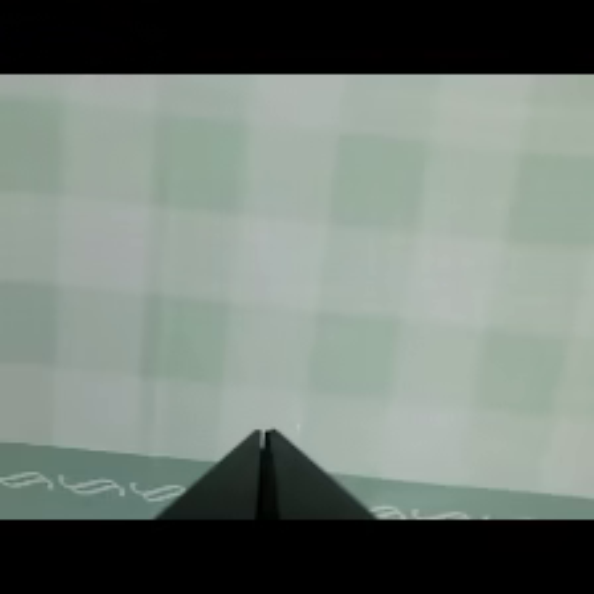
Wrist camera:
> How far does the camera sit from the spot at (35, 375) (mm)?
Somewhere near 299 mm.
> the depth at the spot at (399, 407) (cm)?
I'd estimate 30.2 cm.
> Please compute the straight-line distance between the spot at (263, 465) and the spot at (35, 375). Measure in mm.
Roughly 171 mm.
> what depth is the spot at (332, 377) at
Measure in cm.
Close to 29.9 cm.
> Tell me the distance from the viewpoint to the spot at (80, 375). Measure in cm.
That's 29.9 cm.
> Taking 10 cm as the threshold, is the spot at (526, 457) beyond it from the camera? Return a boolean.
True
